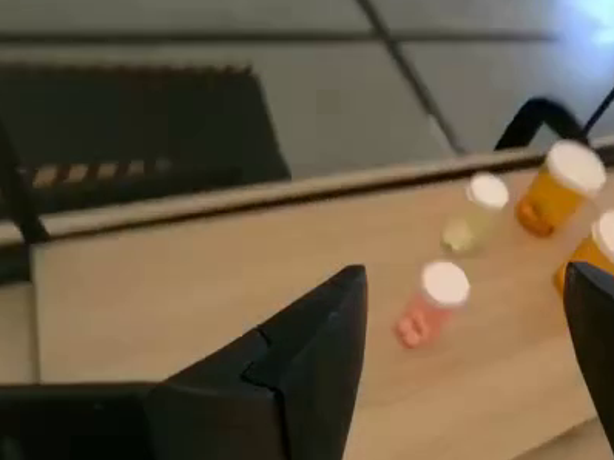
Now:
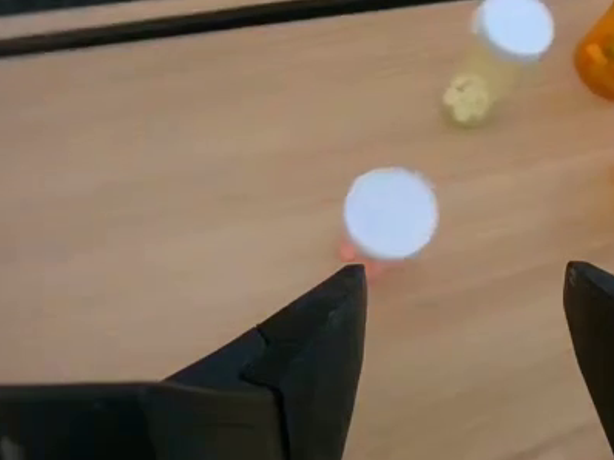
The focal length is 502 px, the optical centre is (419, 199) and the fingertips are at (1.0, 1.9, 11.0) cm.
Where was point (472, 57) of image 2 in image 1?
[465, 211]
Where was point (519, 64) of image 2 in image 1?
[494, 211]
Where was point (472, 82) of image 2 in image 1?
[462, 227]
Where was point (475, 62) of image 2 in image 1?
[467, 213]
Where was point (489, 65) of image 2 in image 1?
[476, 214]
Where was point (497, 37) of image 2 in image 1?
[481, 200]
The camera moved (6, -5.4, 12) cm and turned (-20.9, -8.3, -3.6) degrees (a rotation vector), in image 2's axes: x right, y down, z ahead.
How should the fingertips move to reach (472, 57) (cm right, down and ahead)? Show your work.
Match in image 1: (465, 211)
Lens distortion: small
With the camera's turn undone = (465, 211) rotated by (20.9, 8.3, 3.6) degrees = (551, 24)
Shift in x = 551 - 472 = 79 px
Pixels from centre = 551 - 419 = 132 px
Depth = (focal length * move right - pixels from centre * move ahead) / shift = (502 * 6 - 132 * 12) / 79 = (3012 - 1584) / 79 = 1428 / 79 = 18.1 cm
Right of the camera = (x - centre x) * depth / focal length = (472 - 419) * 18.1 / 502 = 1.9 cm
Down from the camera = (y - centre y) * depth / focal length = (57 - 199) * 18.1 / 502 = -5.1 cm
Offset = (right, down, depth) - fingertips = (1.9, -5.1, 18.1) - (1.0, 1.9, 11.0) = (0.9, -7.0, 7.1) cm
If I closed now, would that point be between the fingertips? no
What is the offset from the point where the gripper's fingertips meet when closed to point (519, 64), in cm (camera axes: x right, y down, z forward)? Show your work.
Match in image 1: (494, 211)
Lens distortion: small
With the camera's turn undone = (494, 211) rotated by (20.9, 8.3, 3.6) degrees = (583, 26)
Shift in x = 583 - 519 = 64 px
Pixels from centre = 583 - 419 = 164 px
Depth = (focal length * move right - pixels from centre * move ahead) / shift = (502 * 6 - 164 * 12) / 64 = (3012 - 1968) / 64 = 1044 / 64 = 16.3 cm
Right of the camera = (x - centre x) * depth / focal length = (519 - 419) * 16.3 / 502 = 3.2 cm
Down from the camera = (y - centre y) * depth / focal length = (64 - 199) * 16.3 / 502 = -4.4 cm
Offset = (right, down, depth) - fingertips = (3.2, -4.4, 16.3) - (1.0, 1.9, 11.0) = (2.2, -6.3, 5.3) cm
If I closed now, would that point be between the fingertips? no
